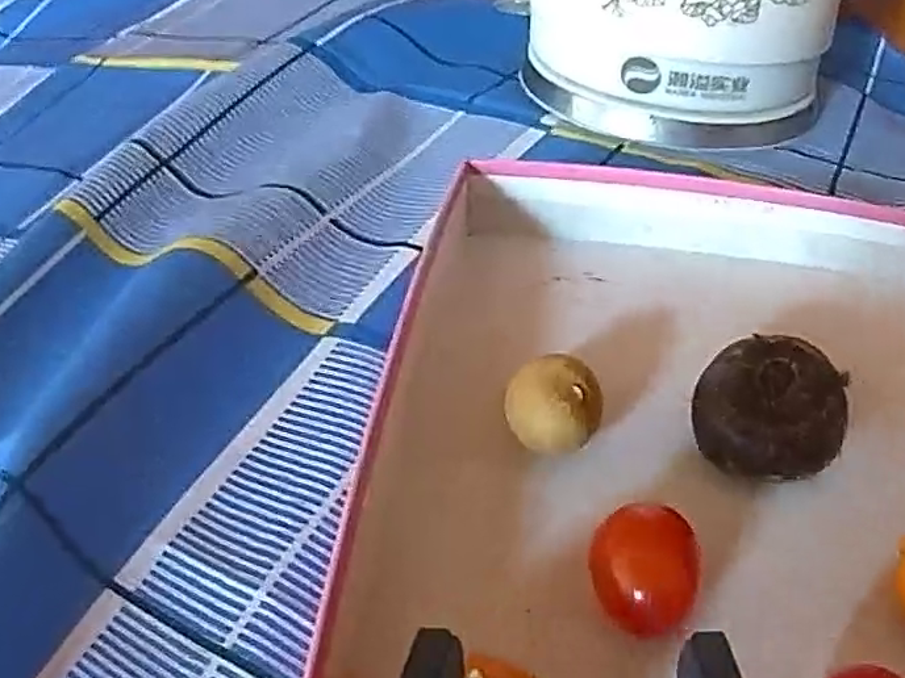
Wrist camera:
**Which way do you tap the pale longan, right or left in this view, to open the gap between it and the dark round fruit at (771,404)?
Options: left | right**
left

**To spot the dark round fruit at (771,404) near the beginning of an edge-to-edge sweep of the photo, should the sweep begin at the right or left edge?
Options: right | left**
right

